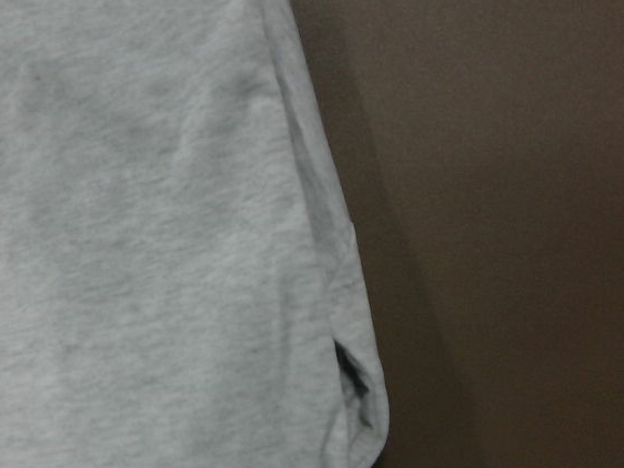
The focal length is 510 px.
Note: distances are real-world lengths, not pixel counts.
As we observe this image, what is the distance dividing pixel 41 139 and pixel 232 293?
0.088m

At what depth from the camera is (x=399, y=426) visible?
0.544 feet

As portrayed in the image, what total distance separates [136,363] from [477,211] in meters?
0.122

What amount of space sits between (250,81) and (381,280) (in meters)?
0.077

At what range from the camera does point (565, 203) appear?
16.4 centimetres

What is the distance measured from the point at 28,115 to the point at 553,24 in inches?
7.06

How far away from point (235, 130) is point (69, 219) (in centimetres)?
6.7

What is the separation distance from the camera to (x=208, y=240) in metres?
0.167

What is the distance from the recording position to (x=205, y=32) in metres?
0.172

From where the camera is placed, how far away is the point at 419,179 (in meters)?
0.169

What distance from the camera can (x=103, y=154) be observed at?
0.574 feet

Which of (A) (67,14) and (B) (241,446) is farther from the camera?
(A) (67,14)

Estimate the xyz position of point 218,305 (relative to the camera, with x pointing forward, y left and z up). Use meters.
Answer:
(0.163, 0.030, -0.023)

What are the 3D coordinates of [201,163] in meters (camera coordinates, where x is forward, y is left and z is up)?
(0.168, 0.036, 0.023)

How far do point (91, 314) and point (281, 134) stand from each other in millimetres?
88

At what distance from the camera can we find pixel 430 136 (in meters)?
0.169

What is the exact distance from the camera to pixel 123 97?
17.5cm

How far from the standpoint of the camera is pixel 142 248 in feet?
0.563

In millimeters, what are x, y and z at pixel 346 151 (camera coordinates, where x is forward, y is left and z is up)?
(171, -12, 27)
